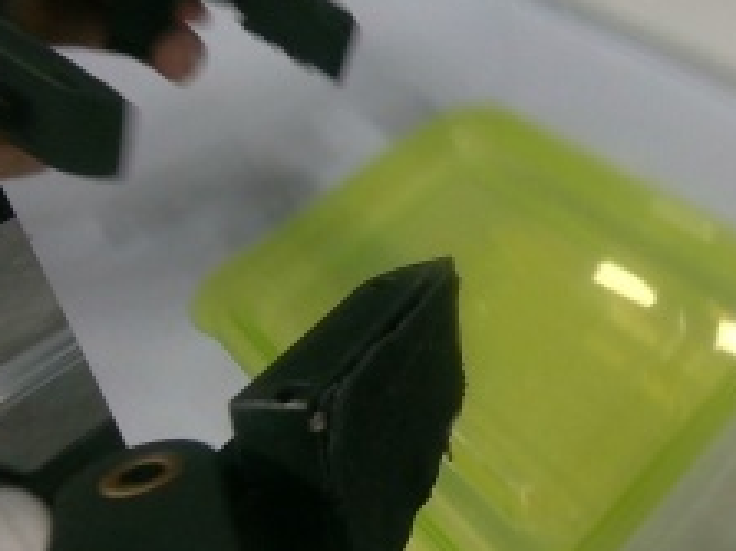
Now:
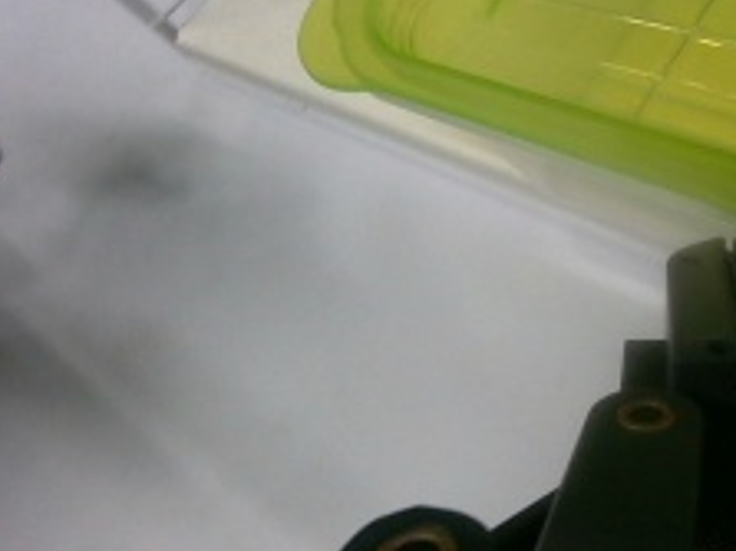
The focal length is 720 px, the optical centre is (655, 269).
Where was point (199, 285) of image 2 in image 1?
[495, 69]
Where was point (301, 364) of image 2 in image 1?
[553, 108]
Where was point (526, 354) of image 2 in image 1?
[680, 115]
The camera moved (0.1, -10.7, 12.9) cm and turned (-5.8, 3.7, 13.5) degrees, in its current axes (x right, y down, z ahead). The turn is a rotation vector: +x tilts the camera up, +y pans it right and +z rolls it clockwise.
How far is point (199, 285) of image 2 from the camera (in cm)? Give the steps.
In image 1: (495, 69)
Lens distortion: small
Without the rotation = (495, 69) rotated by (5.8, -3.7, -13.5) degrees = (386, 35)
Parallax in y = 35 - 285 = -250 px
Pixels from centre = 35 - 269 = -234 px
Depth = (focal length × move down - pixels from centre × move ahead) / parallax = (720 × (-10.7) - (-234) × 12.9) / (-250) = (-7704 - (-3018.6)) / (-250) = -4685.4 / (-250) = 18.7 cm
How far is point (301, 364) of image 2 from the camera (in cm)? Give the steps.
In image 1: (553, 108)
Lens distortion: small
Without the rotation = (553, 108) rotated by (5.8, -3.7, -13.5) degrees = (457, 63)
Parallax in y = 63 - 364 = -301 px
Pixels from centre = 63 - 269 = -206 px
Depth = (focal length × move down - pixels from centre × move ahead) / parallax = (720 × (-10.7) - (-206) × 12.9) / (-301) = (-7704 - (-2657.4)) / (-301) = -5046.6 / (-301) = 16.8 cm
